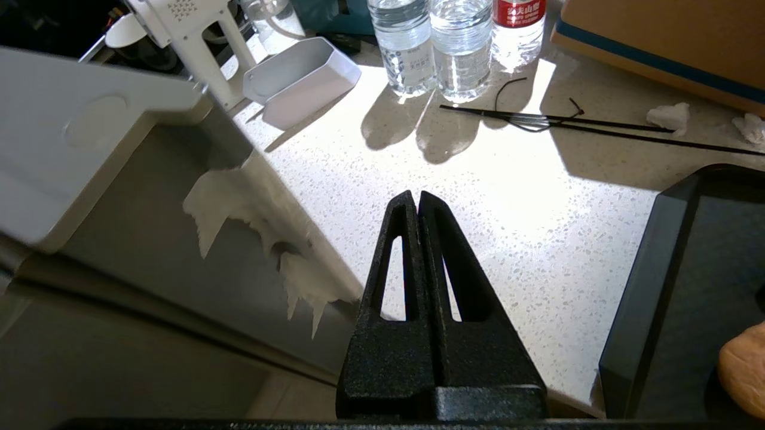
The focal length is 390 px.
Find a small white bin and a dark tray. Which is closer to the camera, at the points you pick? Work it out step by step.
Small white bin: pixel (299, 78), depth: about 55.7 cm
Dark tray: pixel (688, 287), depth: about 33.8 cm
Compare the depths: 33.8 < 55.7
Answer: dark tray
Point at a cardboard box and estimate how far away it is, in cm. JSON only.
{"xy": [657, 41], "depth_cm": 39.0}
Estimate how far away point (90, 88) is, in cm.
11.7
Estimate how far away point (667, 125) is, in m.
0.42
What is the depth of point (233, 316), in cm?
16.8
